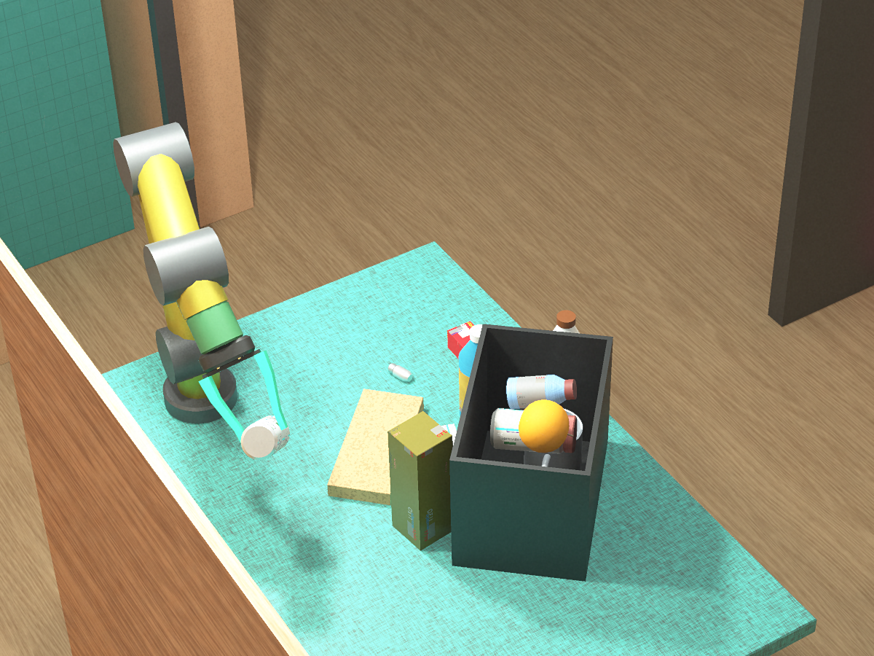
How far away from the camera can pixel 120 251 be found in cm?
494.9

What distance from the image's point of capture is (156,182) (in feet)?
9.733

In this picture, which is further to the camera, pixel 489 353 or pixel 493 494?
pixel 489 353

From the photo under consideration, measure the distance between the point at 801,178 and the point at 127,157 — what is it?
6.224 ft

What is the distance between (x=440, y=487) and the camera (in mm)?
2947

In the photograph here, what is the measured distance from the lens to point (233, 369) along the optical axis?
331.7 centimetres

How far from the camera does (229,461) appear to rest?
3152mm

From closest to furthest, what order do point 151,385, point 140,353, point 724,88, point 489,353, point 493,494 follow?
1. point 493,494
2. point 489,353
3. point 151,385
4. point 140,353
5. point 724,88

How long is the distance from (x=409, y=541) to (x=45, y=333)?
2.047ft

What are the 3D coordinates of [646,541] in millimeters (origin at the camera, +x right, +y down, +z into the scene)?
(315, 321, 3004)

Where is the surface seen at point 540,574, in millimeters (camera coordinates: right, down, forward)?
(153, 364, 2954)

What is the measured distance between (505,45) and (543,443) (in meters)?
2.896

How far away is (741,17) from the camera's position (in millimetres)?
5710

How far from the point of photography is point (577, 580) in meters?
2.948

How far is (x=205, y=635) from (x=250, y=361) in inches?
27.49

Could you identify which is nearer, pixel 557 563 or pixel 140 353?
pixel 557 563

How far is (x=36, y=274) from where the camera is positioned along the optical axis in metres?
4.889
